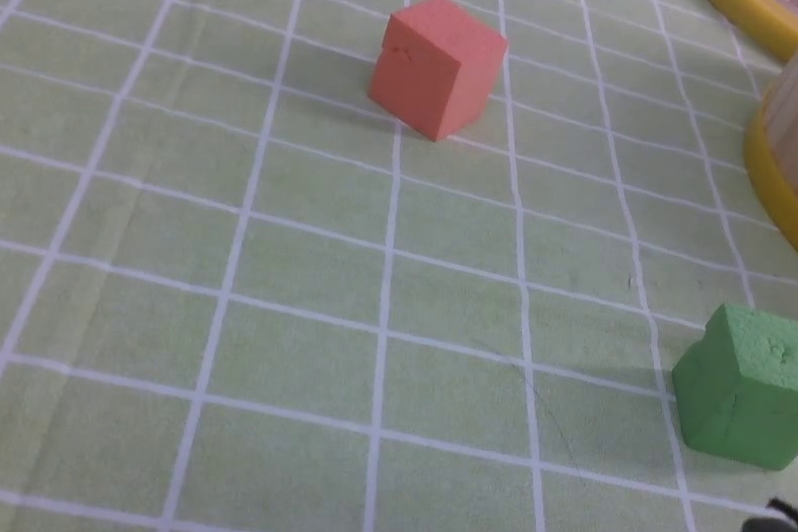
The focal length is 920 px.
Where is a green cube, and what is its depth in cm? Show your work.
Position in the image: (754, 379)
Endpoints: (738, 461), (776, 316)
Apparent size = sqrt((776 - 738)^2 + (461 - 316)^2) = 150 px
Actual size ≈ 4.7 cm
Distance from the camera = focal length * actual size / apparent size = 920 * 4.7 / 150 = 28.8 cm
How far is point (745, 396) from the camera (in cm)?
26.8
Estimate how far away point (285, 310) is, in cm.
26.8
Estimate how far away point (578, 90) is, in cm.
42.1
